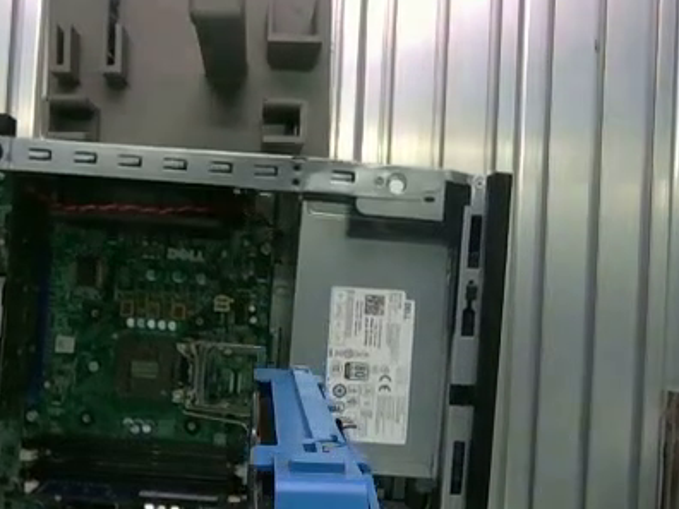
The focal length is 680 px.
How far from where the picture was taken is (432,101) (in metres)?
0.524

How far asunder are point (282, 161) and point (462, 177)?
90mm

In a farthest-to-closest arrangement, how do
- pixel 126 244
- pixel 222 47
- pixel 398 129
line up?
pixel 398 129 > pixel 126 244 > pixel 222 47

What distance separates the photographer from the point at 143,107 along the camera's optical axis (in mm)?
485

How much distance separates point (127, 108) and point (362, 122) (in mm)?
173

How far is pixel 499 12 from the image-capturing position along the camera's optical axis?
0.534m

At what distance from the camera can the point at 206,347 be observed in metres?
0.471

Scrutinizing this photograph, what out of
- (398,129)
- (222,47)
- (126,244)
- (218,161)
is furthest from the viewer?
(398,129)

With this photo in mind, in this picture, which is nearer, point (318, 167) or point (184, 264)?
point (318, 167)

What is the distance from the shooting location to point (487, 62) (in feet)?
1.742

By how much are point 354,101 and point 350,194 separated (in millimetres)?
199

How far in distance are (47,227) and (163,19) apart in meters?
0.174

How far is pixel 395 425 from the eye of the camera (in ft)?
1.136

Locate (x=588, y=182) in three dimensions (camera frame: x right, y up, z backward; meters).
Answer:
(0.186, 0.054, -0.536)

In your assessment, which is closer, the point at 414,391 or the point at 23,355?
the point at 414,391

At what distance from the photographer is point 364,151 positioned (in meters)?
0.516

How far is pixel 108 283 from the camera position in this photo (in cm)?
46.7

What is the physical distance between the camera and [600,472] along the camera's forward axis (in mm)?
528

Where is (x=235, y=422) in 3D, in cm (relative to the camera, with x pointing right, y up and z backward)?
(-7.3, -11.8, -47.0)

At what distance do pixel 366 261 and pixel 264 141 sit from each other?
0.503 feet

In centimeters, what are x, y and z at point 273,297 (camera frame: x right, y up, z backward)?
(-4.7, -3.0, -48.2)

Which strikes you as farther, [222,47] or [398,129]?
[398,129]

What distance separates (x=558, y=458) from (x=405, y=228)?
27.3 cm
